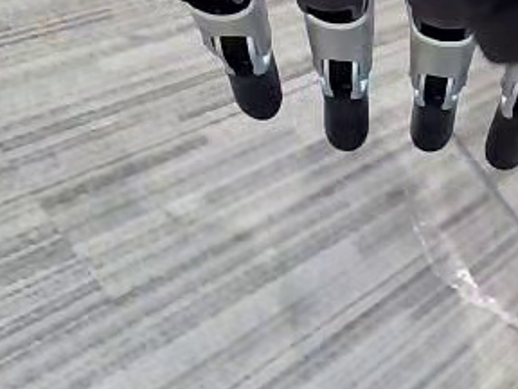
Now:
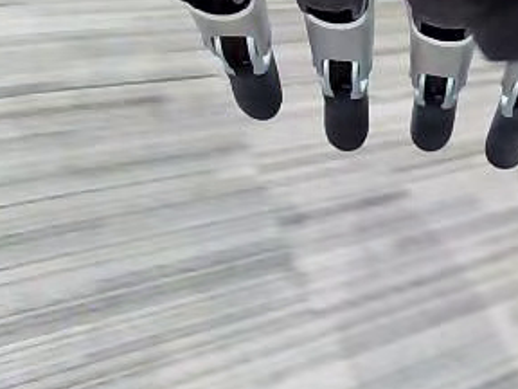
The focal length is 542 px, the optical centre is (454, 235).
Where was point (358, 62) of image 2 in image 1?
on the gripper
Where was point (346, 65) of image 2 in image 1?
on the gripper
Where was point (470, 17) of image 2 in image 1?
on the gripper
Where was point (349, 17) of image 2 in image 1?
on the gripper
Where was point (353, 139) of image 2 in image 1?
on the gripper
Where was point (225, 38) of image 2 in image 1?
on the gripper
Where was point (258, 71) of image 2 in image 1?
on the gripper
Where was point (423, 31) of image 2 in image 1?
on the gripper
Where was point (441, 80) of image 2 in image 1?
on the gripper
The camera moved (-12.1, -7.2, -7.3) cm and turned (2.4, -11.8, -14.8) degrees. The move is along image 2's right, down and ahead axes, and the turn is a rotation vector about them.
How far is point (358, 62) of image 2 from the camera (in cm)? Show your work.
In image 1: it moves with the camera, so can't triangulate
Depth ≈ 17.2 cm
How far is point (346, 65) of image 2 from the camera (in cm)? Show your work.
In image 1: it moves with the camera, so can't triangulate
Depth ≈ 17.4 cm
